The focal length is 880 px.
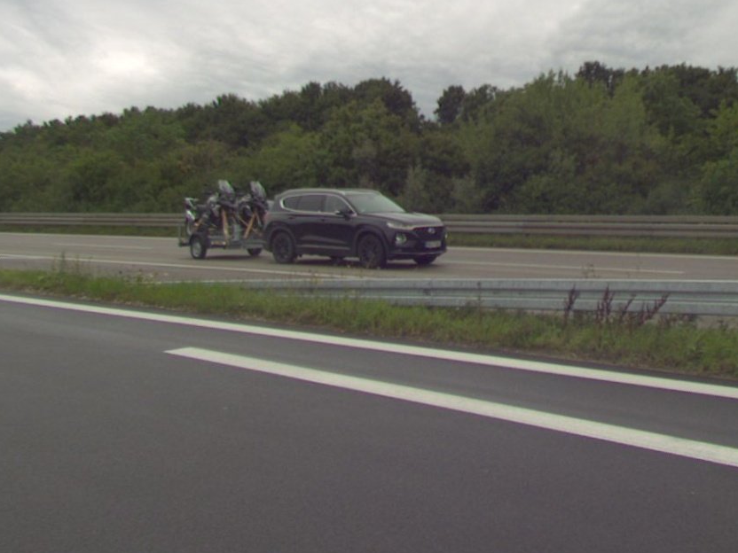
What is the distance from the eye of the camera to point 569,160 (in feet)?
89.2

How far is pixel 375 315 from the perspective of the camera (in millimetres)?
9938

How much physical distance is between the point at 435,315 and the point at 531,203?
19117 millimetres

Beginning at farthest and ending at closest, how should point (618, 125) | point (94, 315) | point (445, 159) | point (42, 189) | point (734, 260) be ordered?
point (42, 189) > point (445, 159) > point (618, 125) > point (734, 260) > point (94, 315)

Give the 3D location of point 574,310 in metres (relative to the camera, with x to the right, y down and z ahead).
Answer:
(2.02, 0.33, 8.56)

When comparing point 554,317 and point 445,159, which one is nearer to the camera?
point 554,317

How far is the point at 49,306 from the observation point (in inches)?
530

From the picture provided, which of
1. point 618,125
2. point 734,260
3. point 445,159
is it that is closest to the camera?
point 734,260

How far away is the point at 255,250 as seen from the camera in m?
21.1

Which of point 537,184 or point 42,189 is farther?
point 42,189

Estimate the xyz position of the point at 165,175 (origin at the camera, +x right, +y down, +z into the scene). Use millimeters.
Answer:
(-9724, -4832, 44013)

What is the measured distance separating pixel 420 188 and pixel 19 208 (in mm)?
30236

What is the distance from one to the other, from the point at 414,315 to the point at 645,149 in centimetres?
2200

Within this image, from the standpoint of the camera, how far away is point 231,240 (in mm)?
21866

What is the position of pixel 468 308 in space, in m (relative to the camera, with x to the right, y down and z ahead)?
(1.09, 0.33, 9.54)

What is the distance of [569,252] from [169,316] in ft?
45.1

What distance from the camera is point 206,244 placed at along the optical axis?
22296mm

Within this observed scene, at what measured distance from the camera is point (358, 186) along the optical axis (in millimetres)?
33827

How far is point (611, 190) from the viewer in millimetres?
26453

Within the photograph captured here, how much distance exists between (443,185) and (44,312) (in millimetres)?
19929

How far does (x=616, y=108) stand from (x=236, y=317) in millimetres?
20306

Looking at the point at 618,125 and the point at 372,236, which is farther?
the point at 618,125

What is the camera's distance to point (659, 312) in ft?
26.5
